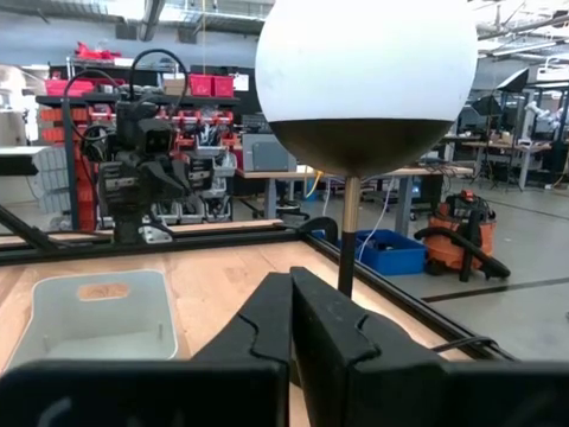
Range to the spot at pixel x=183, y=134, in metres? About 2.228 metres.
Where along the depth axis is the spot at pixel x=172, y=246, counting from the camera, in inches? About 29.0 inches.
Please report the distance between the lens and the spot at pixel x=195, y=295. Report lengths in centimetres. About 56.1 centimetres.
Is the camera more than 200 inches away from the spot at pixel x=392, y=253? No.
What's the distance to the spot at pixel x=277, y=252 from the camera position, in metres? About 0.762 metres.
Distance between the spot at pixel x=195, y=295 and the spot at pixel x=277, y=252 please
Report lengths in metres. About 0.238 metres.
